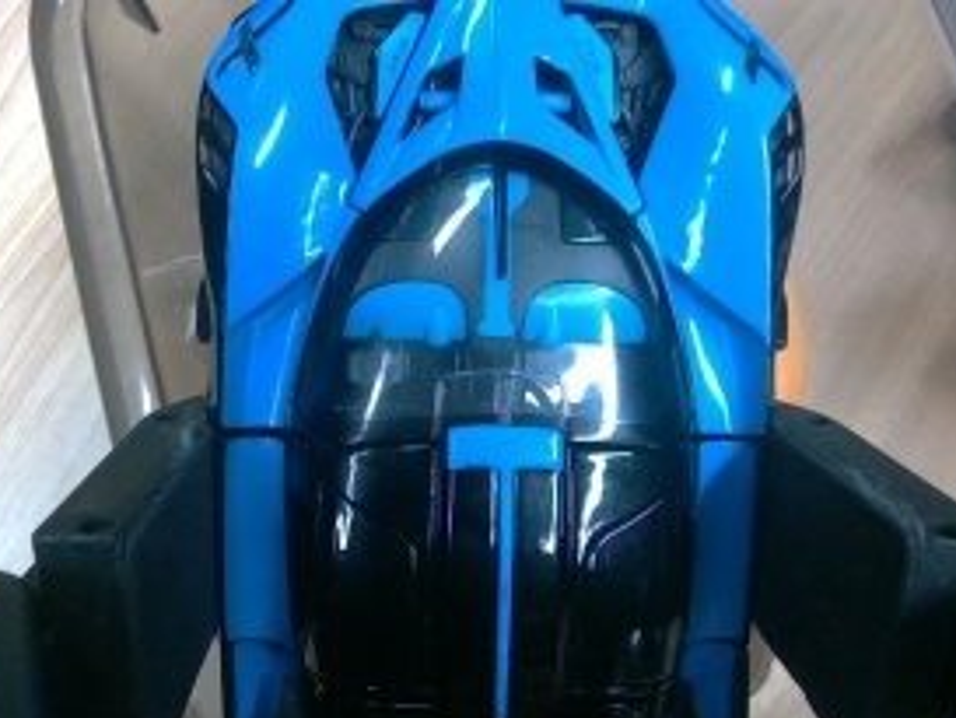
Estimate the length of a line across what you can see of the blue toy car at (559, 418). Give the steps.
True size ≈ 5.9 cm
Endpoints: (218, 418), (765, 418)
Size in the image = 765 - 218 = 547 px
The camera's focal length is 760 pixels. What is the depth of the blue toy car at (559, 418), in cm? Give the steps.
Distance from the camera = focal length · true size / size in the image = 760 · 5.9 / 547 = 8.2 cm
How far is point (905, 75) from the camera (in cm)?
27.0
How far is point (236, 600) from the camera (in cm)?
8.1
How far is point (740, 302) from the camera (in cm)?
8.1
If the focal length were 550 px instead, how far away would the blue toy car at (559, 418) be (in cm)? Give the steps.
Distance from the camera = focal length · true size / size in the image = 550 · 5.9 / 547 = 5.9 cm
